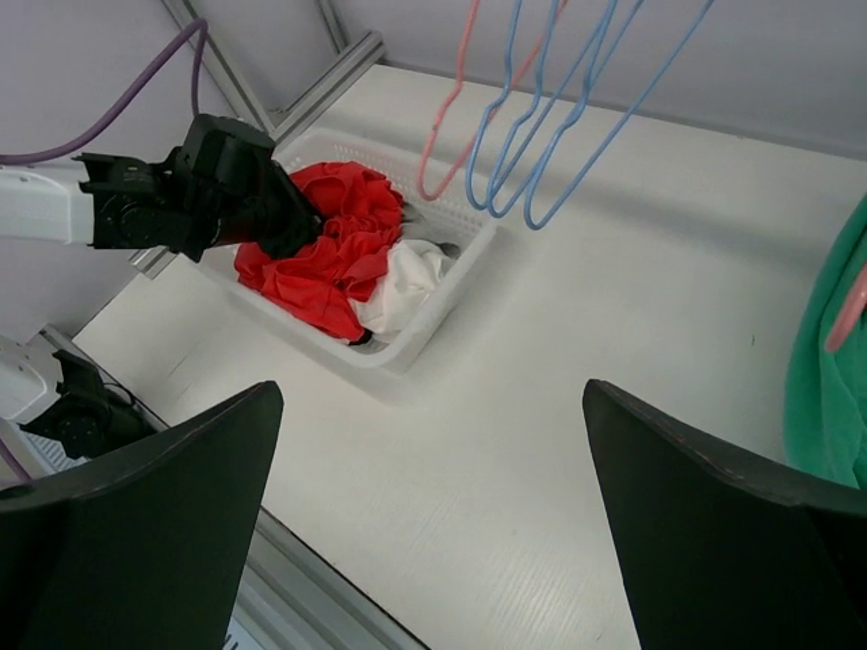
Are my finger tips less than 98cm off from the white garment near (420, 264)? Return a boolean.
true

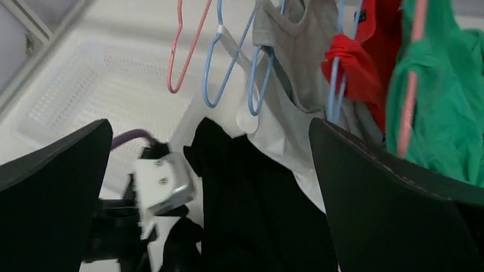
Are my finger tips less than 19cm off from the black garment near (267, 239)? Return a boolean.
false

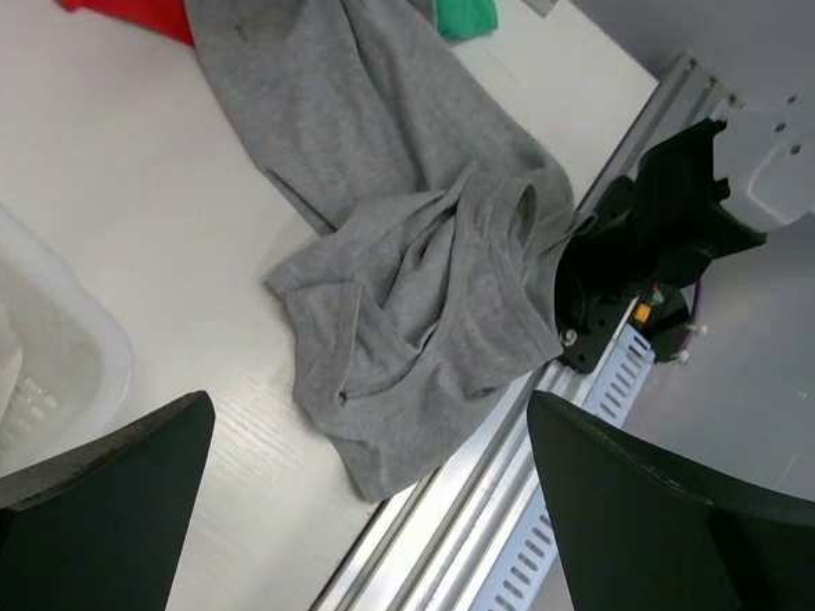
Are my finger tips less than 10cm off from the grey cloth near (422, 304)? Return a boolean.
false

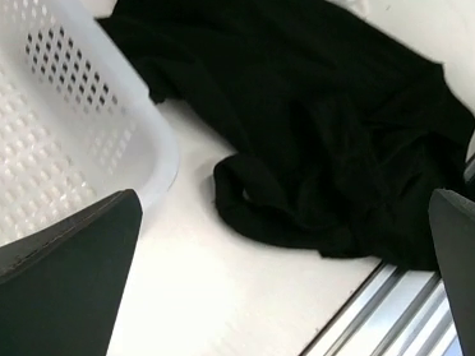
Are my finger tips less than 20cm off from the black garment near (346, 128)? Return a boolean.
false

